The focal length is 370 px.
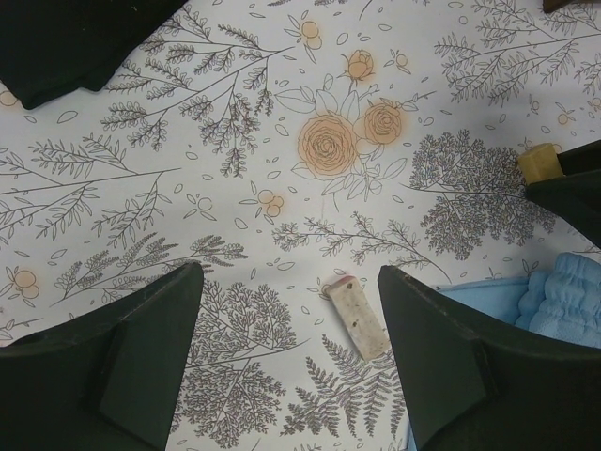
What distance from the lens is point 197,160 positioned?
0.715 feet

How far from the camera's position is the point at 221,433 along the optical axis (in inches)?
9.11

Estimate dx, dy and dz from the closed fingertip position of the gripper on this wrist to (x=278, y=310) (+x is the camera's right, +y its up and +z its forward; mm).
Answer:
(-8, -34, 85)

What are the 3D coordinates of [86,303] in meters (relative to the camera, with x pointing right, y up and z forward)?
(-0.118, -0.042, 0.210)

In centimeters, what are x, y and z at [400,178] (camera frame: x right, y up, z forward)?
(7.2, 3.4, 24.7)

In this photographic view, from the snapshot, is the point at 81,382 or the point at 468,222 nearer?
the point at 81,382

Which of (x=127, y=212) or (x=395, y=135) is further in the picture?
(x=395, y=135)

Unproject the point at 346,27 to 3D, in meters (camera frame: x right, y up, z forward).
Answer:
(0.034, 0.128, 0.232)

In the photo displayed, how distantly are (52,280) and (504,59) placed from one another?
0.33 meters

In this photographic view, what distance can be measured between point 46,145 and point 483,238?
0.934 feet

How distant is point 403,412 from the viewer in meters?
0.26

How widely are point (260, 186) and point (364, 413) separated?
0.559 ft

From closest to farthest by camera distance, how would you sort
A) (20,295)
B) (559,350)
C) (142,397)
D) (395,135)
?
1. (559,350)
2. (142,397)
3. (20,295)
4. (395,135)

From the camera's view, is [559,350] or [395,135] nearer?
[559,350]

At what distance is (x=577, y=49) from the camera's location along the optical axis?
0.27 meters

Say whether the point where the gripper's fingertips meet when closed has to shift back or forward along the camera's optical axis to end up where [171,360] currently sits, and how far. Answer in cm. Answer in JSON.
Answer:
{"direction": "back", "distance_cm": 3.5}

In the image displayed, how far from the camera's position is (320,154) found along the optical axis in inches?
9.20

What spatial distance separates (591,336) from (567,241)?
82 millimetres

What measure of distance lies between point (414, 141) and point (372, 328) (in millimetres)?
127

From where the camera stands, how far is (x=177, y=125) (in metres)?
0.21

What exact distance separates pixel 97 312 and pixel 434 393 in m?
0.09

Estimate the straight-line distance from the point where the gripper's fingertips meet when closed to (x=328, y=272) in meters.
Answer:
0.09

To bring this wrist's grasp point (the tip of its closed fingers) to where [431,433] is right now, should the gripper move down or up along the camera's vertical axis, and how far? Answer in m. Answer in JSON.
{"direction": "down", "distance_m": 0.036}

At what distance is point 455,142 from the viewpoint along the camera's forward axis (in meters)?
0.25

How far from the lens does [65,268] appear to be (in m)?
0.21

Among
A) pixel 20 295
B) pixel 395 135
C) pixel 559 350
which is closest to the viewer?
pixel 559 350

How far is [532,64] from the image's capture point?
26.4cm
